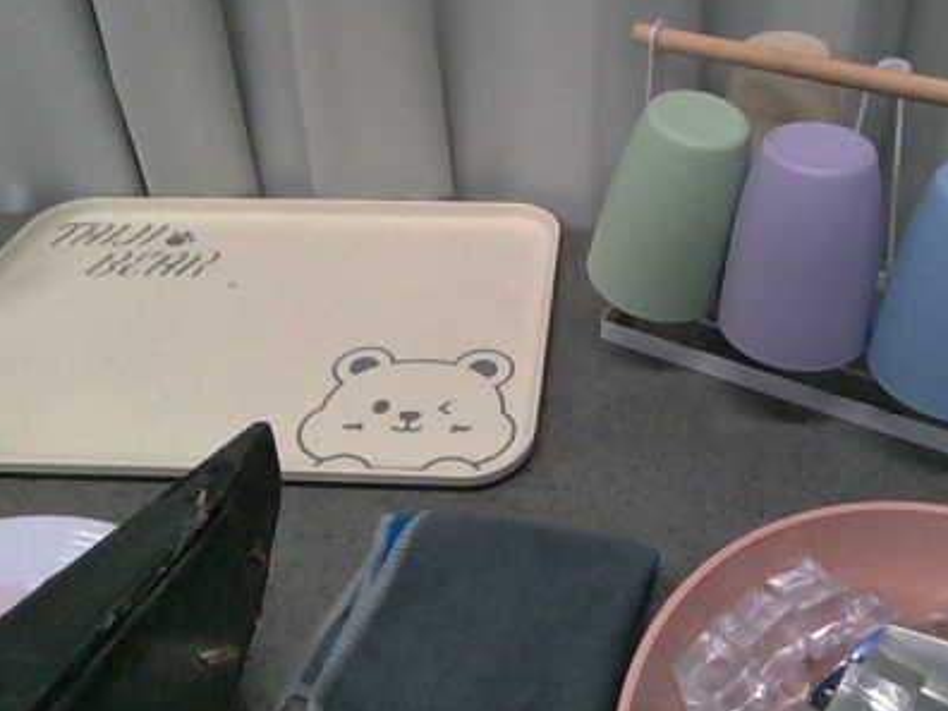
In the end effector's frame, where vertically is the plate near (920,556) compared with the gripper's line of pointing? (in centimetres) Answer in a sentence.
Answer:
I'd say 19.6 cm down.
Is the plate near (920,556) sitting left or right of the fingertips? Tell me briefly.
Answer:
Right, no doubt.
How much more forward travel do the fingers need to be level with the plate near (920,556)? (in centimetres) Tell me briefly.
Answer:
Something like 15.7 cm.
